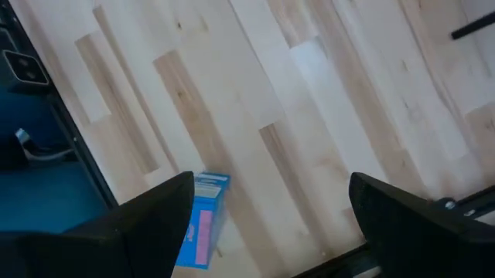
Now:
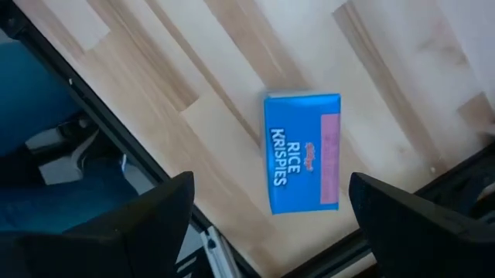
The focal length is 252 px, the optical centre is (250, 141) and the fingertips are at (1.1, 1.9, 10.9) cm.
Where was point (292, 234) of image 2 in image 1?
out of view
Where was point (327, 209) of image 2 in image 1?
[200, 268]
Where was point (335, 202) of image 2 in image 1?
[205, 264]
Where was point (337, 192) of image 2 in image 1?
[206, 258]
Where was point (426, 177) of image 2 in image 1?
[318, 259]
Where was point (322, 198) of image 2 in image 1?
[197, 260]
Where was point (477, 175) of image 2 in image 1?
[351, 265]
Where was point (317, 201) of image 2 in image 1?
[193, 261]
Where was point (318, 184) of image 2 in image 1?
[194, 251]
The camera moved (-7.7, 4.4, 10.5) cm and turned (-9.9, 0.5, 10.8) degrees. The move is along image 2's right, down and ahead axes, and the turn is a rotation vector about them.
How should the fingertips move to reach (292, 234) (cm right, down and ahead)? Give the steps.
Same point in image 1: out of view, so can't triangulate
Depth ~ 29.1 cm
Right of the camera = (x - centre x) * depth / focal length = (292 - 250) * 29.1 / 252 = 4.9 cm
Down from the camera = (y - centre y) * depth / focal length = (234 - 141) * 29.1 / 252 = 10.7 cm
From the fingertips = (right, down, depth) - fingertips = (4.9, 10.7, 29.1) - (1.1, 1.9, 10.9) = (3.8, 8.8, 18.2) cm
Between the fingers? no
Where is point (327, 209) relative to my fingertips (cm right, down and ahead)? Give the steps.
Same point in image 1: (200, 268)
Lens distortion: small
Corrected for the turn = (200, 268) rotated by (9.9, -0.5, -10.8) degrees = (220, 224)
Parallax in x = 220 - 327 = -107 px
Pixels from centre = 220 - 250 = -30 px
Depth = (focal length * move right - pixels from centre * move ahead) / parallax = (252 * (-7.7) - (-30) * 10.5) / (-107) = (-1940.4 - (-315)) / (-107) = -1625.4 / (-107) = 15.2 cm
Right of the camera = (x - centre x) * depth / focal length = (327 - 250) * 15.2 / 252 = 4.6 cm
Down from the camera = (y - centre y) * depth / focal length = (209 - 141) * 15.2 / 252 = 4.1 cm
From the fingertips = (right, down, depth) - fingertips = (4.6, 4.1, 15.2) - (1.1, 1.9, 10.9) = (3.5, 2.2, 4.3) cm
Between the fingers? no
